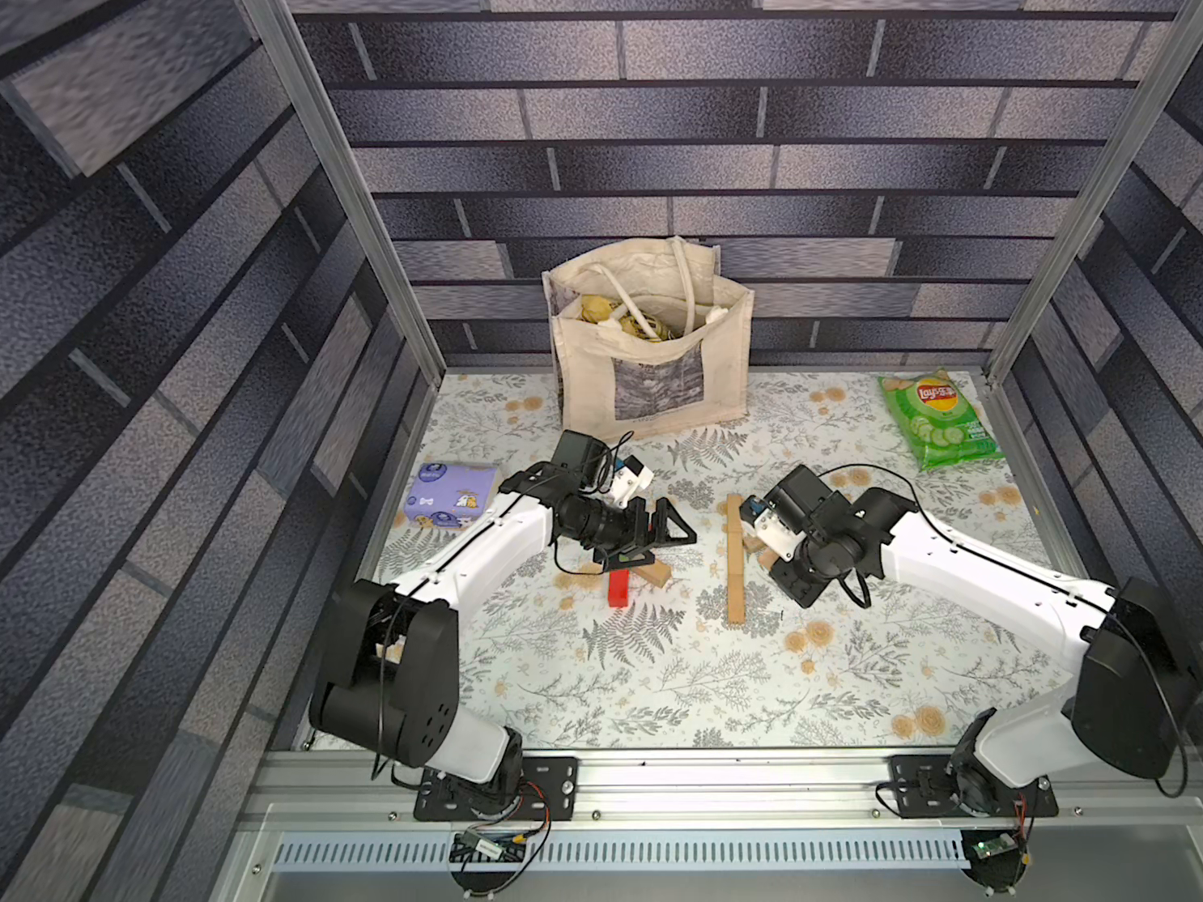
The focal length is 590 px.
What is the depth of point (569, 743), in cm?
79.5
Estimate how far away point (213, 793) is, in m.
0.693
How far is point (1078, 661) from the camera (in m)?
0.452
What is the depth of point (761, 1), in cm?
77.7
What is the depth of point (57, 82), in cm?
50.8
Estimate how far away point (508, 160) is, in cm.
93.0
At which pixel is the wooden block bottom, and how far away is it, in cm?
(734, 553), 96.5 cm
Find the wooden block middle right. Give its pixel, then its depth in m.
(737, 584), 0.936 m
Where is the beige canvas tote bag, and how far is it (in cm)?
(646, 331), 95.8 cm
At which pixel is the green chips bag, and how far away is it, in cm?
(933, 414), 107.8 cm
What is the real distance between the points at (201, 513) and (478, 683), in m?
0.411
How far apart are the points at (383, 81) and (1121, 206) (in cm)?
112.5
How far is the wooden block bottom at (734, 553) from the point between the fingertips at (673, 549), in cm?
16.7
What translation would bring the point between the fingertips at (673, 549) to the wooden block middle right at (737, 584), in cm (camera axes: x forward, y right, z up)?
10.3, 9.8, -7.7
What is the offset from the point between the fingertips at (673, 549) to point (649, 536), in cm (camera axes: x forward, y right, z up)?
-8.8, -2.9, 3.5
